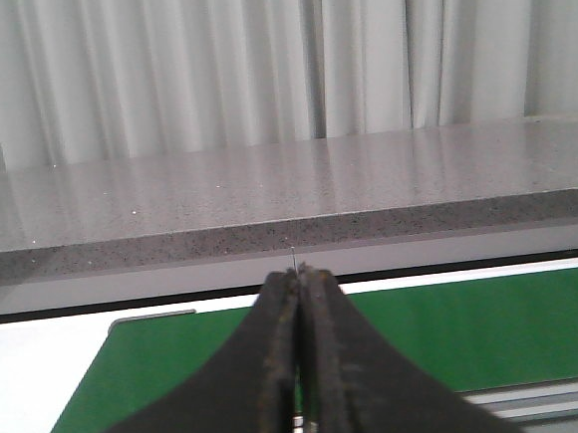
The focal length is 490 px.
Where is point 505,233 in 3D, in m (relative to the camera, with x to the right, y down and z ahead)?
(0.280, 0.022, 0.632)

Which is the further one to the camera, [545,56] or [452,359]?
[545,56]

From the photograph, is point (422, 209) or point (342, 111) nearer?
point (422, 209)

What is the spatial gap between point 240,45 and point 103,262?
0.591m

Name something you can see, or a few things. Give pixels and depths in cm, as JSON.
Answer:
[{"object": "green conveyor belt", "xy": [416, 324], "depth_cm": 39.8}]

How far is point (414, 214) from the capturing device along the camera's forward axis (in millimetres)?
608

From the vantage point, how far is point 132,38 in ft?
3.296

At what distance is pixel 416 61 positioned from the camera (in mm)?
1032

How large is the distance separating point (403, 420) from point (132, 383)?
34.5cm

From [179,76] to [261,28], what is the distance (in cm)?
20.0

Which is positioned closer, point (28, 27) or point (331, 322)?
point (331, 322)

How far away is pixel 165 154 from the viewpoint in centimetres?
110.4

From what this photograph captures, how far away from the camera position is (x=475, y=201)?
1.984ft

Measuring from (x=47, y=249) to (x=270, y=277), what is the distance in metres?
0.572

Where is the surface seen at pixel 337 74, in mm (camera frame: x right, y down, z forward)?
(103, -304, 1029)

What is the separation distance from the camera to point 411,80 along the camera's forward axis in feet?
3.438

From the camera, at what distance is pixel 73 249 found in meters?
0.608

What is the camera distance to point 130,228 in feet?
2.091
